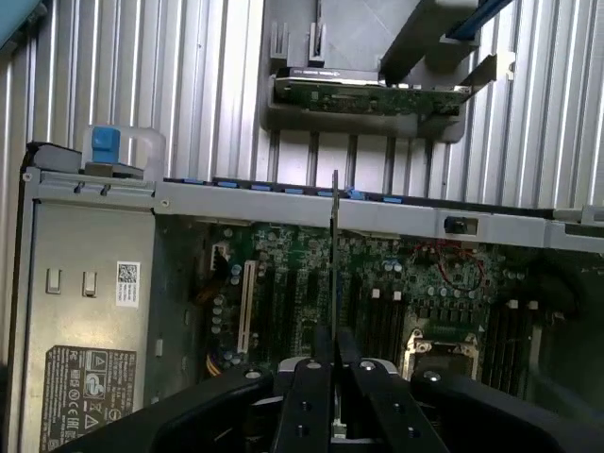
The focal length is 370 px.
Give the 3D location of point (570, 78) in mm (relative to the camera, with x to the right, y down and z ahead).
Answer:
(283, -160, 386)

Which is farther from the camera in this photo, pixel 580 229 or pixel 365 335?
pixel 365 335

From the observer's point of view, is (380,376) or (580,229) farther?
(580,229)

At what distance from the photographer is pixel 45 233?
20.4 cm

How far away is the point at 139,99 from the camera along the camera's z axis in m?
0.364

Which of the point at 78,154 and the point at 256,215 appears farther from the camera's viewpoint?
the point at 78,154

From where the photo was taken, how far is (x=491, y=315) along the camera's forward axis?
0.369m

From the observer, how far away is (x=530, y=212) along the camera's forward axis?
35.7cm

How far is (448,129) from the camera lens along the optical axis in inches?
14.74

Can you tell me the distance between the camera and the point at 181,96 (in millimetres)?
367

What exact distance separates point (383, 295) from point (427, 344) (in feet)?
0.218

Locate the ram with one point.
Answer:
(335, 255)

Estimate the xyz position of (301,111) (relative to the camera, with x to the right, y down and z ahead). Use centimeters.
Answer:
(0.0, -11.4, 35.6)

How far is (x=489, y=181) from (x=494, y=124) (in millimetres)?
60

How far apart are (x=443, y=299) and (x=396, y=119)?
18.5cm

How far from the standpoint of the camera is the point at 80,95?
0.360 meters

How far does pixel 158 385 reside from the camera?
9.54 inches

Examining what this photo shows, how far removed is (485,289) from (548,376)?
0.100 meters
